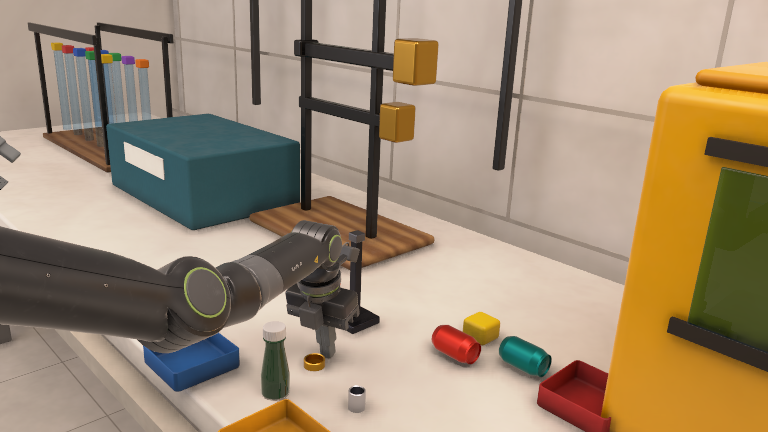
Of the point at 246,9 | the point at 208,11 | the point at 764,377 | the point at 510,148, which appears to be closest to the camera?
the point at 764,377

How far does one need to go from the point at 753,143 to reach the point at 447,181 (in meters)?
1.383

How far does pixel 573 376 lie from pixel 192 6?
8.605ft

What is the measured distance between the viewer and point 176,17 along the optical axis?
315.1 centimetres

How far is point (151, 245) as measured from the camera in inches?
59.97

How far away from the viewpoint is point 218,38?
2909mm

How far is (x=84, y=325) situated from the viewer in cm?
62.0

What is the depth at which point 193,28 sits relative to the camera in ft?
10.016

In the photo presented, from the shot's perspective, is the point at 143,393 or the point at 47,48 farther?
the point at 47,48

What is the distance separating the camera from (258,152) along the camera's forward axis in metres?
1.691

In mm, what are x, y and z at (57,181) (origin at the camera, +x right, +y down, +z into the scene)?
(-1000, -106, 1969)

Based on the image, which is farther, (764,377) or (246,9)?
(246,9)

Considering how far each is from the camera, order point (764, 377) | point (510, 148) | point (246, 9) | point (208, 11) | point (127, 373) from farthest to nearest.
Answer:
1. point (208, 11)
2. point (246, 9)
3. point (510, 148)
4. point (127, 373)
5. point (764, 377)

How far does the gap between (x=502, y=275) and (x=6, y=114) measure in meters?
2.388

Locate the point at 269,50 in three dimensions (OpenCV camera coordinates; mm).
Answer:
(-470, -680, 2641)

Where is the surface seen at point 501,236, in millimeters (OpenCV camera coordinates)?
(358, 62, 1958)

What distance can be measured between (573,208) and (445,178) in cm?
46.3

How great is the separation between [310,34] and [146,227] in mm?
639

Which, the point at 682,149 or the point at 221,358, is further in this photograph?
the point at 221,358

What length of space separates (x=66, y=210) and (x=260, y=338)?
2.931ft

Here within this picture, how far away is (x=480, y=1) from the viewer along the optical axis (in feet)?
6.045

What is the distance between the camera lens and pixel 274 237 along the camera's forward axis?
5.265ft

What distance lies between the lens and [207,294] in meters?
0.708
